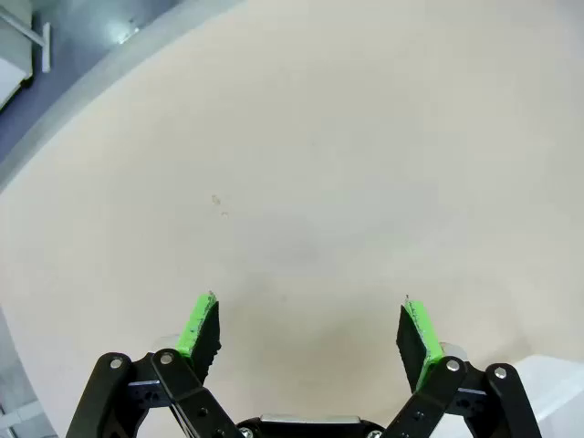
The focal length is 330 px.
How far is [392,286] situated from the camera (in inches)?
9.08

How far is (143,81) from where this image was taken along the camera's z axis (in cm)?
28.0

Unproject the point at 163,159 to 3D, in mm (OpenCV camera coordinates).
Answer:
(-110, -56, 268)

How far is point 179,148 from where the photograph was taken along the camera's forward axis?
0.27 metres

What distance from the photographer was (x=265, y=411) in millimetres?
234

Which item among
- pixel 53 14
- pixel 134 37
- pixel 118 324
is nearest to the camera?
pixel 118 324

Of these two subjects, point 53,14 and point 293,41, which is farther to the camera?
point 53,14

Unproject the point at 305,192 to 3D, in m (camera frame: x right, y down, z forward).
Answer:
(0.010, -0.023, 0.247)

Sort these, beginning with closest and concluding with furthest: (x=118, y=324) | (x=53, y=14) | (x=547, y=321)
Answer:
(x=547, y=321) < (x=118, y=324) < (x=53, y=14)

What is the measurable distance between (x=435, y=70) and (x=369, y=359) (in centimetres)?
23.9

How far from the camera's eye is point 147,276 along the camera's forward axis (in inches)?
10.22

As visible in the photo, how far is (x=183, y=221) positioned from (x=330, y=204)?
0.387 feet

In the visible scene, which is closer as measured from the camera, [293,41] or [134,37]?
[293,41]

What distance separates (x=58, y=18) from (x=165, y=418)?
2.35 metres

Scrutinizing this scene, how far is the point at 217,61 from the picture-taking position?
270mm

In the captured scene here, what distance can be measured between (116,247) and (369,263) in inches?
8.47

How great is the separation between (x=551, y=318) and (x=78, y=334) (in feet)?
1.42

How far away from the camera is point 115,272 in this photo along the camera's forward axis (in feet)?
0.87

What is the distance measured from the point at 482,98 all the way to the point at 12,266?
0.52 metres

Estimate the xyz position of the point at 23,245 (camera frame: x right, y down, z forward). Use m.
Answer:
(-0.307, 0.024, 0.288)

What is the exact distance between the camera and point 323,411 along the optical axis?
22.7 cm

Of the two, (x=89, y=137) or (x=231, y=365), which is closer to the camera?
(x=231, y=365)

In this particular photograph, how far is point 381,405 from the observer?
0.22m
